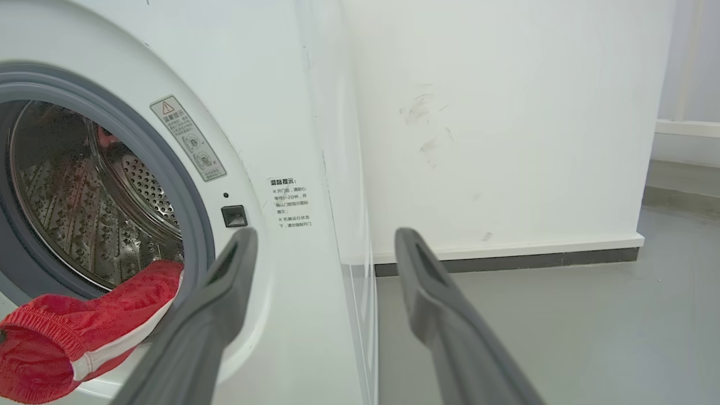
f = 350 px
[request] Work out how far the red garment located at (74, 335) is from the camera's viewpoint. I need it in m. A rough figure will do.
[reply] Roughly 0.26 m
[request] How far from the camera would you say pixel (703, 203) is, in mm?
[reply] Roughly 1159 mm
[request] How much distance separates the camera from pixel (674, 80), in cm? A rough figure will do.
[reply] Roughly 124 cm
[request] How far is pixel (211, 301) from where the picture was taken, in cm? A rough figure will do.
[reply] Roughly 8 cm
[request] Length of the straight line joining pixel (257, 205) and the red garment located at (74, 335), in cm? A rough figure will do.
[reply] Roughly 19 cm
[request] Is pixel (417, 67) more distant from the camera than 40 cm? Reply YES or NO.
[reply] YES
